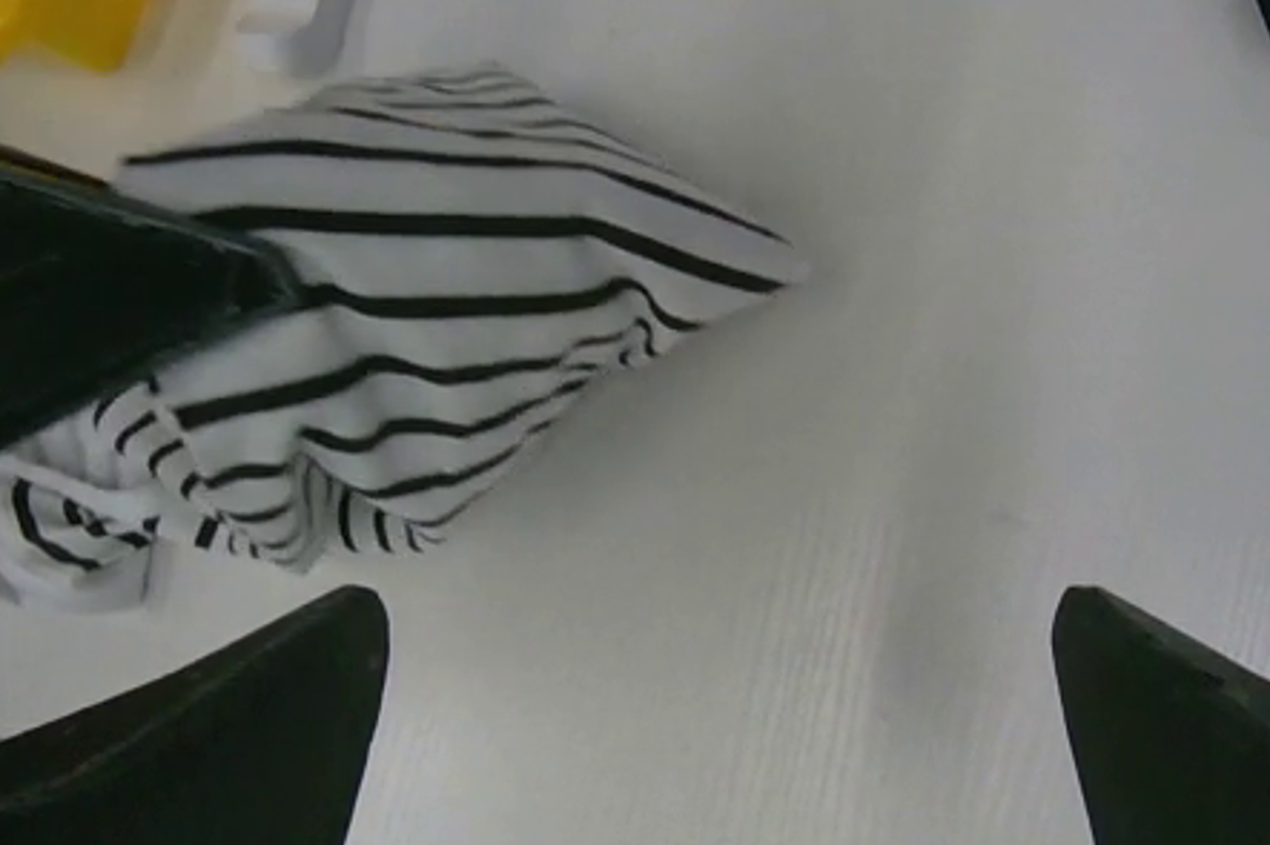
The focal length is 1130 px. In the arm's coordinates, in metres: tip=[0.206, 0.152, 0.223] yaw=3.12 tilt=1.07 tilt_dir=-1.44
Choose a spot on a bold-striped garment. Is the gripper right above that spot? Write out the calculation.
Bold-striped garment: pixel (494, 256)
Going straight down, the gripper lands at: (901, 635)
Gap right in the picture ≈ -0.088 m
Gap up in the picture ≈ 0.092 m
Picture right, in the arm's axes = (cos(yaw), sin(yaw)) = (cos(3.12), sin(3.12)) = (-1.000, 0.022)
Picture up, in the arm's axes = (-sin(yaw), cos(yaw)) = (-0.022, -1.000)
Move = gap right × picture right + gap up × picture up = -0.088 × (-1.000, 0.022) + 0.092 × (-0.022, -1.000) = (0.086, -0.094) m
New position = tip + move = (0.206, 0.152) + (0.086, -0.094) = (0.292, 0.058) m
Length of the move = √(0.086² + (-0.094)²) = 0.127 m
Lined up (within 0.02 m)? 0.127 ≥ 0.02, so no
